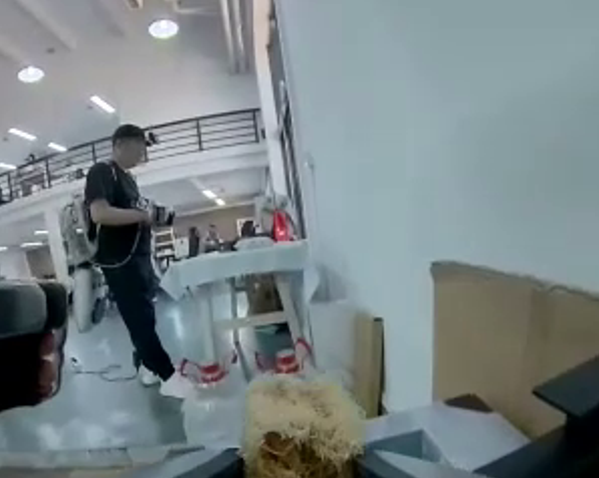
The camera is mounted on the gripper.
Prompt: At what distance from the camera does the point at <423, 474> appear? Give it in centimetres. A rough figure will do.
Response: 7

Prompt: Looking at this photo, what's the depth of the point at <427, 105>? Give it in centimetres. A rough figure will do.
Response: 62

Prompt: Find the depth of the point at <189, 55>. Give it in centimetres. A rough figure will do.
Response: 578

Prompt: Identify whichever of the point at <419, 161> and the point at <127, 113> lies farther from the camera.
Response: point at <127, 113>

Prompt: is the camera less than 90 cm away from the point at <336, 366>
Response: no

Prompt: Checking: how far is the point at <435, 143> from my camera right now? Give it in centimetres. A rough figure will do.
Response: 61

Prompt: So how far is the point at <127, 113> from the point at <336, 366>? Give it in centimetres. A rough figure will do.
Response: 730

